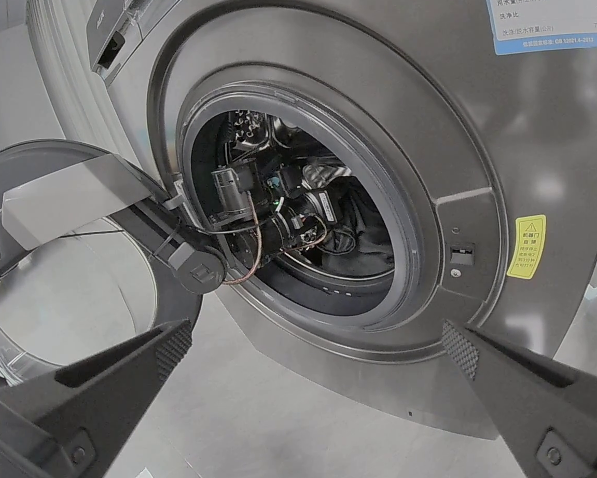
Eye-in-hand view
Query: Work out how far point [491, 40] is from the camera's viewpoint.
[A] 1.6 inches
[B] 3.5 inches
Result: B
Query: Which of these is closer to the viewer: point [523, 262] or point [429, 7]?
[A] point [523, 262]
[B] point [429, 7]
Result: B
Query: Which is the more distant of point [473, 241] and point [322, 388]?
[A] point [473, 241]
[B] point [322, 388]
Result: B
Query: Estimate the real-world distance between point [322, 388] and point [491, 40].
[A] 12.3 inches
[B] 27.1 inches
[C] 18.3 inches
[D] 8.3 inches
Result: B
Query: Please report the distance between the lens and point [303, 424].
[A] 14.0 inches
[B] 21.7 inches
Result: B
Query: Please determine how far apart point [303, 424] and point [405, 115] are.
[A] 25.2 inches
[B] 14.6 inches
[C] 8.4 inches
[D] 43.6 inches
Result: A
Query: Estimate how far from the lens point [405, 115] is.
[A] 2.4 inches
[B] 9.1 inches
[C] 3.7 inches
[D] 5.8 inches
Result: D
